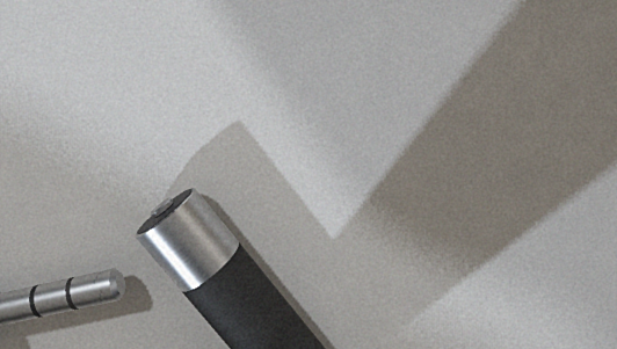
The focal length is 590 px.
[request] How far does the battery seen at [242, 305] sit from point [67, 152]? (in meters) Format: JSON
[reply] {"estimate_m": 0.046}
[request] What's the z-distance of point [295, 171] from the camera? (in meters) Format: JSON
[reply] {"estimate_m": 0.117}
[request] Quick sanity check: the battery seen at [242, 305] more than 0.3 meters out from the camera? Format: JSON
[reply] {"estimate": false}
[request] What's the straight distance from point [304, 24] over to point [64, 42]? (in meters) Format: JSON
[reply] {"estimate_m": 0.046}
[request] Estimate, in the real 3D scene, the distance from point [122, 87] to point [52, 276]. (in meters) Format: JSON
[reply] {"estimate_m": 0.044}
[request] What is the depth value of point [304, 24]? (in meters) Format: JSON
[reply] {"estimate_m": 0.109}
